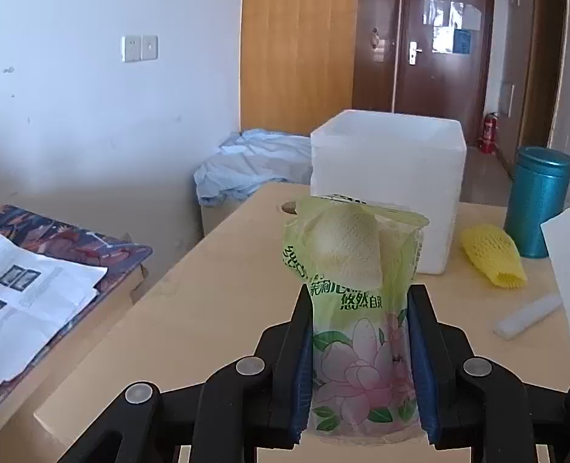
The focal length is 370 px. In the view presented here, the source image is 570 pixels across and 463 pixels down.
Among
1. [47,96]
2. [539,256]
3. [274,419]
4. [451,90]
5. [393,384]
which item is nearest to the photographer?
[274,419]

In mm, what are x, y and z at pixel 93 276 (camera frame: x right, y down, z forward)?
(-242, 59, 424)

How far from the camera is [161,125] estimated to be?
1293 millimetres

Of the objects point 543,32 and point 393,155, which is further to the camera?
point 543,32

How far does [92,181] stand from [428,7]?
12.061 feet

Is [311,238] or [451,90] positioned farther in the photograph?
[451,90]

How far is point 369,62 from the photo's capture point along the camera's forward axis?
1961 mm

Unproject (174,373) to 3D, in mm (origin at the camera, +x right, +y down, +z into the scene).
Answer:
(-102, 125, 306)

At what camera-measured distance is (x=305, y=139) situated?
5.684 ft

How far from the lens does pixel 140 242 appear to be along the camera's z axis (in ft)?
4.234

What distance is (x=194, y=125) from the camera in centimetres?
148.6

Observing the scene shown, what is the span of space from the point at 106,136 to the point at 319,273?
114.3 cm

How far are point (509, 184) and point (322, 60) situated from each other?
6.630ft

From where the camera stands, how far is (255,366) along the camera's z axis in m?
0.082

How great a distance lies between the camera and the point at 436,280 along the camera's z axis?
41.1 centimetres

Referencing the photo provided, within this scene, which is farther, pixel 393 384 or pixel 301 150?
pixel 301 150

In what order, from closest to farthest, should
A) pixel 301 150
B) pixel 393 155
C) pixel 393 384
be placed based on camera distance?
pixel 393 384
pixel 393 155
pixel 301 150

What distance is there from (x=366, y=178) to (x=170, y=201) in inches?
45.98

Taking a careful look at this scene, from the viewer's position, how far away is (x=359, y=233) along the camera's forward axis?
0.350 feet

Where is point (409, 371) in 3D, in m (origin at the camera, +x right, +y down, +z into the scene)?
(0.035, 0.042, 0.100)

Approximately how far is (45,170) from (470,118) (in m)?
3.922

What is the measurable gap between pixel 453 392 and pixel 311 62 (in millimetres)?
1751

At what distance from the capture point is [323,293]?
0.101 meters
